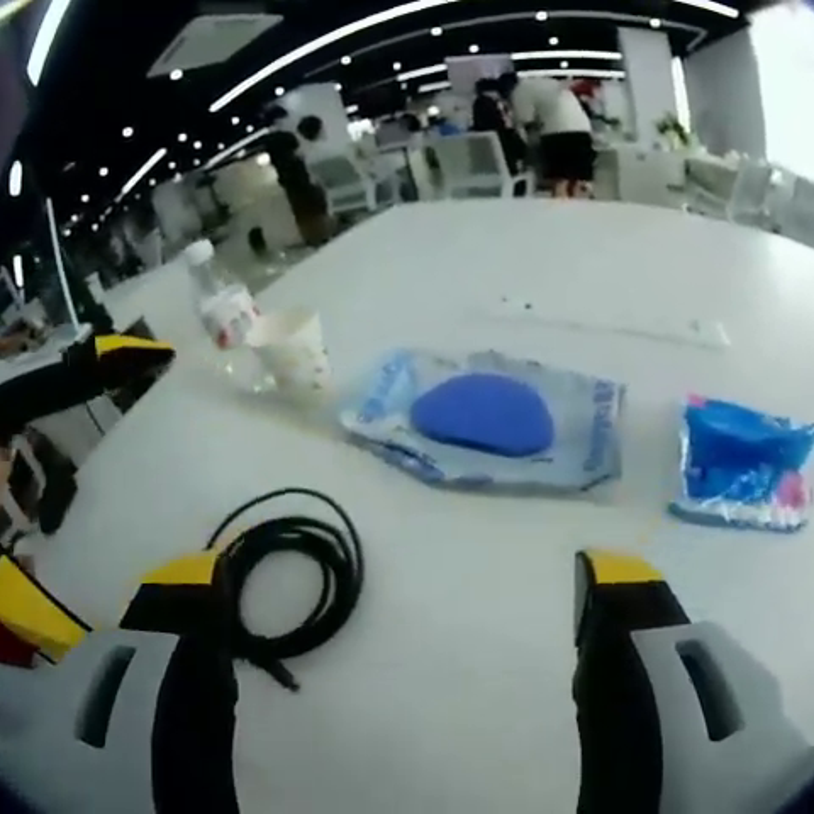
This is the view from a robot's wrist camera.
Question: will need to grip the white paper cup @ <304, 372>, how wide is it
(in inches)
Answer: around 2.3 inches

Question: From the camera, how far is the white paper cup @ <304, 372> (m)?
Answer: around 0.316 meters

